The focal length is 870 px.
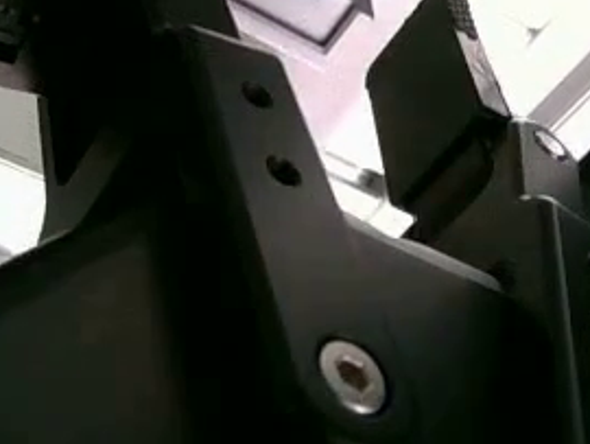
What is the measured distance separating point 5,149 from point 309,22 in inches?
3.67

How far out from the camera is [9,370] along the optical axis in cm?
6.4

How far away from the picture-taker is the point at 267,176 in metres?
0.084

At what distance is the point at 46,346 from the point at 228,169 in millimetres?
24

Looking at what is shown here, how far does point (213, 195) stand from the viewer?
8.1cm

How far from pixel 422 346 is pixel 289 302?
2.0 cm

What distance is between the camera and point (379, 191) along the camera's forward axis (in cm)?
24.7

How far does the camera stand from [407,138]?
14.7 cm

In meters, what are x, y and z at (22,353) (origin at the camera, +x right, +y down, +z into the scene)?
(-0.021, 0.010, 0.066)

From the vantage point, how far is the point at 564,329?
3.58 inches

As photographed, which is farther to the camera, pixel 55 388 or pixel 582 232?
pixel 582 232

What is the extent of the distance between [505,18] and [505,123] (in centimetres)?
8.3

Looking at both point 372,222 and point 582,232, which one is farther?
point 372,222

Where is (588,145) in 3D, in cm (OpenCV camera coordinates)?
(7.8, -2.1, 23.4)

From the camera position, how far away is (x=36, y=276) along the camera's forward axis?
7.2 centimetres

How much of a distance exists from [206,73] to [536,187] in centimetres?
5.1

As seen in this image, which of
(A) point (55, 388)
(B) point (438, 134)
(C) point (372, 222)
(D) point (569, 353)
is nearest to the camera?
(A) point (55, 388)

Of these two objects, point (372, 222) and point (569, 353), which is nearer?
point (569, 353)

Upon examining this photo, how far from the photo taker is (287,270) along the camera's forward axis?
0.247 feet

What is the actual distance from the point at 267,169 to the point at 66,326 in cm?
2.6

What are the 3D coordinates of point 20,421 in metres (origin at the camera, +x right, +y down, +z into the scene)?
(-0.019, 0.014, 0.062)

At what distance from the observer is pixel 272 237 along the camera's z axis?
0.254 ft

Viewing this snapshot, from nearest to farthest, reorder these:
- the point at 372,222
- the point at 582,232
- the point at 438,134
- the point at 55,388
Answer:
the point at 55,388 → the point at 582,232 → the point at 438,134 → the point at 372,222
